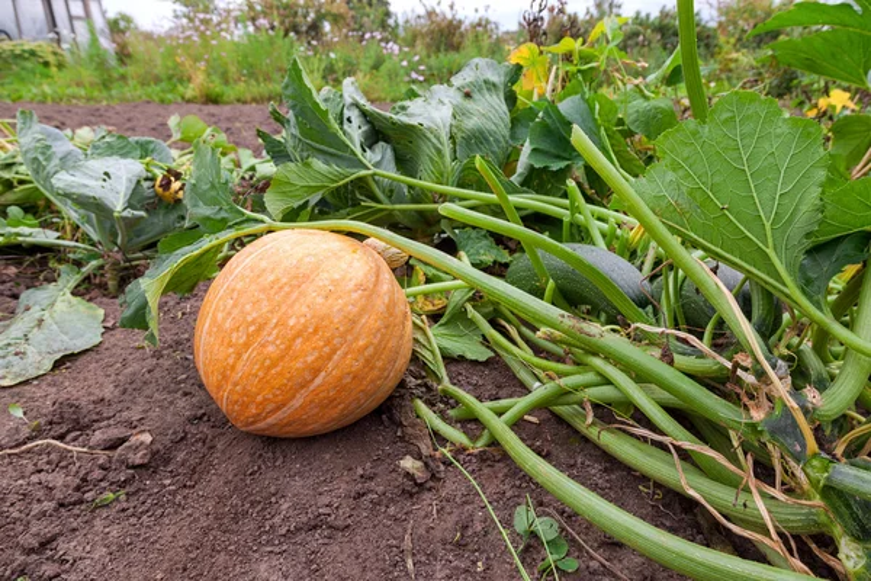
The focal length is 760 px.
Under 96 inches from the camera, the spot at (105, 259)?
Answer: yes
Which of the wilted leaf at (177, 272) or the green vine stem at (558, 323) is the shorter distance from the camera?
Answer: green vine stem
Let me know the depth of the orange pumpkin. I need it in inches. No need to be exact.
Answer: 30
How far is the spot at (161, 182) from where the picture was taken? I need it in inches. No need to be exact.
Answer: 45
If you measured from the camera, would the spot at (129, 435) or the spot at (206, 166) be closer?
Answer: spot at (129, 435)
